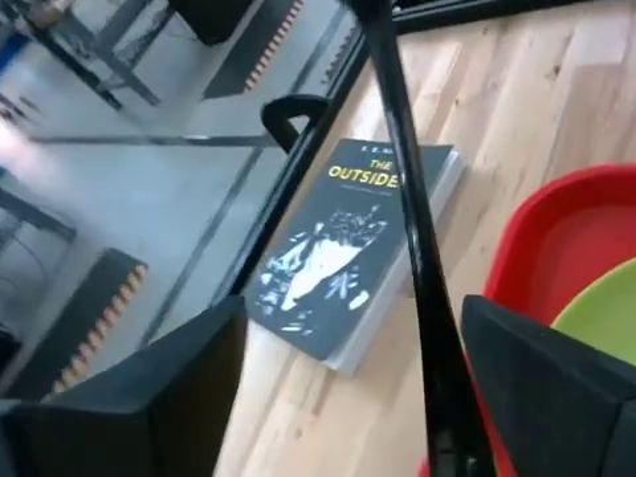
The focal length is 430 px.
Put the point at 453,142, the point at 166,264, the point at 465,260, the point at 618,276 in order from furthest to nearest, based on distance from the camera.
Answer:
the point at 166,264, the point at 453,142, the point at 465,260, the point at 618,276

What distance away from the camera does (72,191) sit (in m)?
3.182

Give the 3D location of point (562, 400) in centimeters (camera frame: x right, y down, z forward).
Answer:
(4.0, 2.7, 6.9)

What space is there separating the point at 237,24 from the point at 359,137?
3.264 metres

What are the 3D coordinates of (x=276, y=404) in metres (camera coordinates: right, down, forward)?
(-0.035, 0.138, 0.354)

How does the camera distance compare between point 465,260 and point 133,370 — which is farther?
point 465,260

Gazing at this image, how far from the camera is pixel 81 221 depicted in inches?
111.83

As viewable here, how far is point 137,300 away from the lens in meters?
2.050

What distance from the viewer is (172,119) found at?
294.9 centimetres

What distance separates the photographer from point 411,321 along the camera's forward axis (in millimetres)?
333

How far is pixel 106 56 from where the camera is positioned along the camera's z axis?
116.76 inches

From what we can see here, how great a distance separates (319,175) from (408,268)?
15.2 cm

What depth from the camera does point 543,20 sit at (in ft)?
1.416

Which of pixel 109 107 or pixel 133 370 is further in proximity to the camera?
pixel 109 107

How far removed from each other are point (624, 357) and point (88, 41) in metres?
3.453

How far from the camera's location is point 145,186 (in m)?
2.632

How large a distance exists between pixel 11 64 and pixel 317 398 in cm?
406.1

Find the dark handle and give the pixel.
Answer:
(418, 252)
